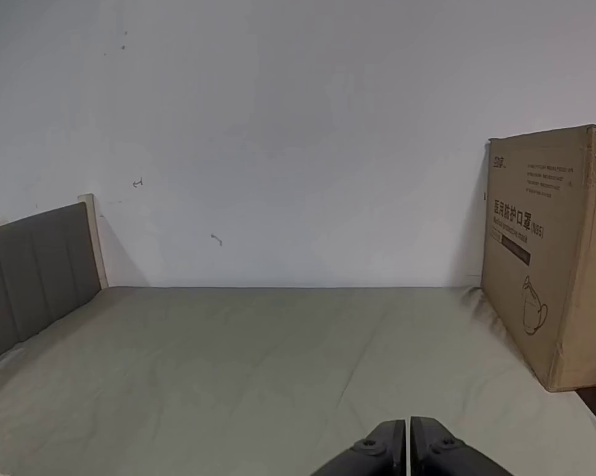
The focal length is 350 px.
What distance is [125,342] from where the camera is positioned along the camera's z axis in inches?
34.89

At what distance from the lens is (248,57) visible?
43.55 inches

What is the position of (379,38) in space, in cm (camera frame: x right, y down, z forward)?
(21.2, -63.9, 98.9)

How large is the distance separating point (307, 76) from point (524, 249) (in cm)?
83.9

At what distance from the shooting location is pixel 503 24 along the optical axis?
2.843ft

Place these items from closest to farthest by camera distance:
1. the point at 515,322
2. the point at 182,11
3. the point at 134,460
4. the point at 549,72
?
the point at 134,460
the point at 515,322
the point at 549,72
the point at 182,11

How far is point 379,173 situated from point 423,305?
0.435 meters

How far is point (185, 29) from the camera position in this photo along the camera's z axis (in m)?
1.139

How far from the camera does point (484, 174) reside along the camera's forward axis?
3.253ft

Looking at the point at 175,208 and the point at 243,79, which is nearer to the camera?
the point at 243,79

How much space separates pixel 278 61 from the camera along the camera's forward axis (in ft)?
3.557

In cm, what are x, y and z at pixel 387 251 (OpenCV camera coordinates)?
(29.2, 4.5, 112.6)

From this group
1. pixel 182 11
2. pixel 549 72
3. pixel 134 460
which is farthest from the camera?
pixel 182 11

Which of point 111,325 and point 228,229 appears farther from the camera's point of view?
point 228,229

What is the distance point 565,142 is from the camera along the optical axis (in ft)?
1.539

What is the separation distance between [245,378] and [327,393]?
182 millimetres

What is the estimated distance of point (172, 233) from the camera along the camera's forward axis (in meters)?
1.307

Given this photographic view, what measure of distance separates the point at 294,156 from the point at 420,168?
1.335ft

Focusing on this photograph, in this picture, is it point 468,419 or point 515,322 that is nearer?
point 468,419

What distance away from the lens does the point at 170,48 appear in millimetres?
1168

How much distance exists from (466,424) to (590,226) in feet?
1.280

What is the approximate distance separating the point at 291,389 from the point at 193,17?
1.252 metres

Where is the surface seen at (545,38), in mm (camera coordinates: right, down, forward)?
(744, -701, 833)
